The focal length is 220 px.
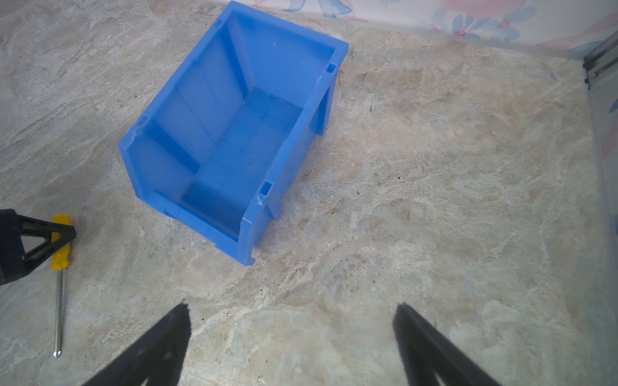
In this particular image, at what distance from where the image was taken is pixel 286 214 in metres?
0.293

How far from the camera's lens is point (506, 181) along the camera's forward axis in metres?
0.295

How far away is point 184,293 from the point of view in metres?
0.269

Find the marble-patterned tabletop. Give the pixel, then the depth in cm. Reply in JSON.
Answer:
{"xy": [435, 200], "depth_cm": 29.0}

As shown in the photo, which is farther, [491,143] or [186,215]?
[491,143]

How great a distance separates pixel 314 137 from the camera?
1.050 ft

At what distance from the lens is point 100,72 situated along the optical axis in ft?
1.250

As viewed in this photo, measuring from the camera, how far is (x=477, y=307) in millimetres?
252

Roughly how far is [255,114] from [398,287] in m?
0.300

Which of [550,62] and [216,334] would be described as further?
[550,62]

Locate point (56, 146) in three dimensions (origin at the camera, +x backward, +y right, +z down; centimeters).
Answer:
(-33.9, -37.3, -6.7)

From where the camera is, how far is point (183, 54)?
38.6 cm

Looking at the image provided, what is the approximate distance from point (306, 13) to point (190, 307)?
504 mm

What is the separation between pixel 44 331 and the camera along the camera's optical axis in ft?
0.856

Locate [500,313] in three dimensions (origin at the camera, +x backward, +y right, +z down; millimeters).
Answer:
(-250, 238, 132)

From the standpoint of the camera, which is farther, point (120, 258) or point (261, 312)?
point (120, 258)

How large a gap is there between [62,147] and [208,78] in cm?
27.8

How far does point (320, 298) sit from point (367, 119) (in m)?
0.247
